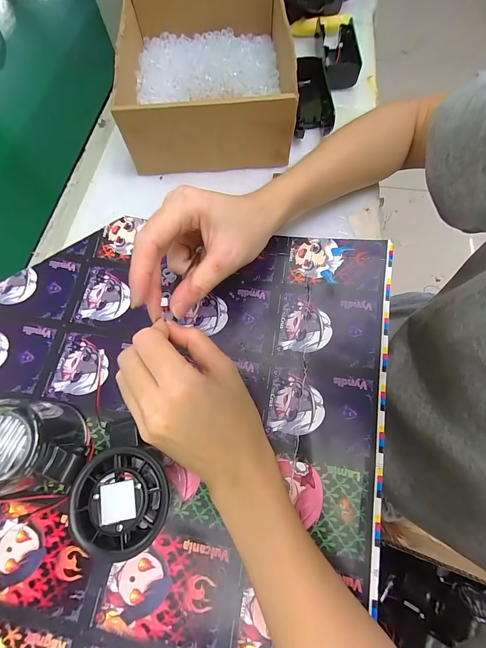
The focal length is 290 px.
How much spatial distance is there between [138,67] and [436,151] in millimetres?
340

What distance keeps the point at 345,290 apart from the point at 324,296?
1.9 centimetres

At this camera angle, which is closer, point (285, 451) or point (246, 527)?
point (246, 527)

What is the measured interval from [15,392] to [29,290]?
9.3 centimetres

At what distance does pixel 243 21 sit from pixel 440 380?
511mm

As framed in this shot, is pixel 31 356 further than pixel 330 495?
Yes

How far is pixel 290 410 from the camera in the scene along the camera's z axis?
236 mm

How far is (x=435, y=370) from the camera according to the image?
0.886 feet

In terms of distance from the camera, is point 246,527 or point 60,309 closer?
point 246,527

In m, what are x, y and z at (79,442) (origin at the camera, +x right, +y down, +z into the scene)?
(-0.128, 0.092, 0.229)

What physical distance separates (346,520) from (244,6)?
22.14 inches

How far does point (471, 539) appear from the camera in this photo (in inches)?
8.39

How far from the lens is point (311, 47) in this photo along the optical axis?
0.39 metres

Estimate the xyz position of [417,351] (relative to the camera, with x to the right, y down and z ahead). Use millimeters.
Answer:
(181, 28, 303)

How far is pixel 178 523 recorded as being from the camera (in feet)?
0.70

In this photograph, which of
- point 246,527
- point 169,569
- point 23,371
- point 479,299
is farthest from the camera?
point 23,371

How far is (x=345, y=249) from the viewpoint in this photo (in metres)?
0.26

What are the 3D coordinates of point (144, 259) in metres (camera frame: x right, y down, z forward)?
(-0.059, -0.038, 0.175)

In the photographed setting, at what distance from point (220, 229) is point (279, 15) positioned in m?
0.33

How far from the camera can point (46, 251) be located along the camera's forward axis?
0.31m

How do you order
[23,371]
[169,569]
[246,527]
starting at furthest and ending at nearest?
[23,371], [169,569], [246,527]

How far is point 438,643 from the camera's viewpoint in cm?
41.8

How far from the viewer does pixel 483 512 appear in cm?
21.5
